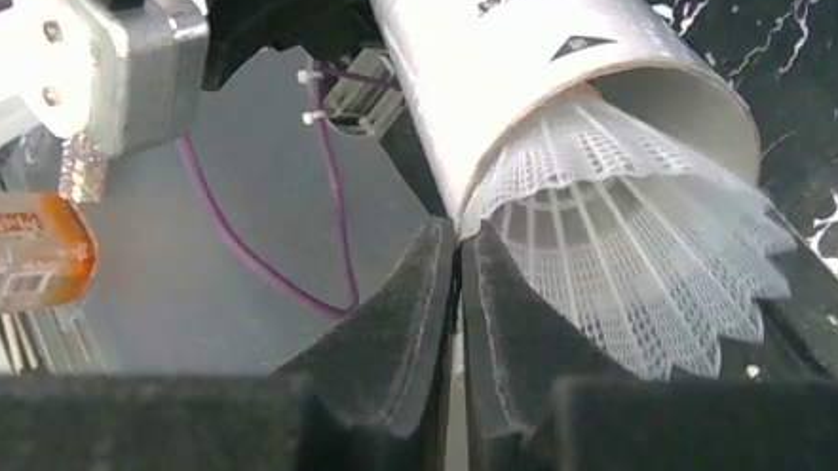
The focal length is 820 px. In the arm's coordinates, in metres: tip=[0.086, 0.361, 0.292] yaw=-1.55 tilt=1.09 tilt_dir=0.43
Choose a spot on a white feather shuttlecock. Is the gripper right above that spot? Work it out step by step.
White feather shuttlecock: pixel (641, 236)
Going straight down, the gripper lands at: (569, 232)
Error right in the image ≈ 0.013 m
Error up in the image ≈ -0.001 m
Image right, in the arm's axes = (cos(yaw), sin(yaw)) = (cos(-1.55), sin(-1.55)) = (0.021, -1.000)
Image up, in the arm's axes = (-sin(yaw), cos(yaw)) = (1.000, 0.021)
Move = error right × image right + error up × image up = 0.013 × (0.021, -1.000) + (-0.001) × (1.000, 0.021) = (-0.001, -0.013) m
Goal = tip + move = (0.086, 0.361) + (-0.001, -0.013) = (0.085, 0.348) m
Length of the move = √((-0.001)² + (-0.013)²) = 0.013 m
Lined up (within 0.02 m)? 0.013 < 0.02, so yes
